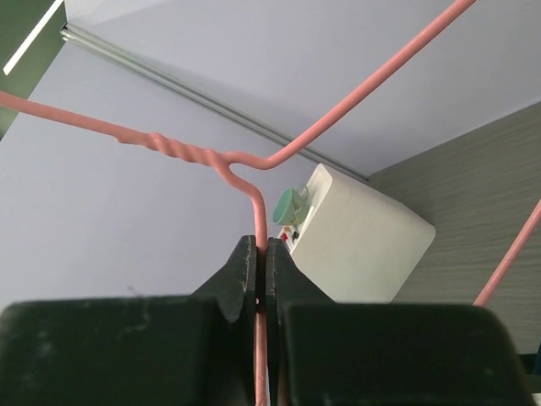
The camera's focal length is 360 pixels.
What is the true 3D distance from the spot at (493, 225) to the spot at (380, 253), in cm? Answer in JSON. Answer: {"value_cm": 22.2}
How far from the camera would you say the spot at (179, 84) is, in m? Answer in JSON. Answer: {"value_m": 0.965}
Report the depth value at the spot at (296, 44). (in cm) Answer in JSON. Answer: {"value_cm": 74.2}
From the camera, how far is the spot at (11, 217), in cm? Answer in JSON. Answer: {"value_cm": 77.1}
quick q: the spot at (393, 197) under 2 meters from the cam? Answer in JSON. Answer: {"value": true}
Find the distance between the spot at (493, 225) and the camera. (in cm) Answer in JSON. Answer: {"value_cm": 66.8}
